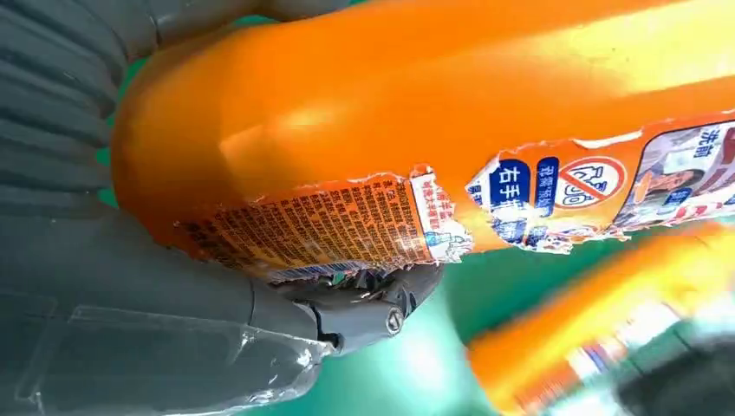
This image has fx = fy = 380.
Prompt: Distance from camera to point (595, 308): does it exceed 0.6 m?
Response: No

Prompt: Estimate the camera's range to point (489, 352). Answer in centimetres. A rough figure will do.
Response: Close to 35 cm.

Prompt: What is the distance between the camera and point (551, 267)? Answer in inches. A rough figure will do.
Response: About 14 in from the camera.

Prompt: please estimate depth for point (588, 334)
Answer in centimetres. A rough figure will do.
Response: 33 cm from the camera.

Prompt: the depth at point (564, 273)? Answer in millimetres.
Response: Somewhere near 365 mm.

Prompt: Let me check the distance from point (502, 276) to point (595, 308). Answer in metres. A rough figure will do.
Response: The distance is about 0.09 m.

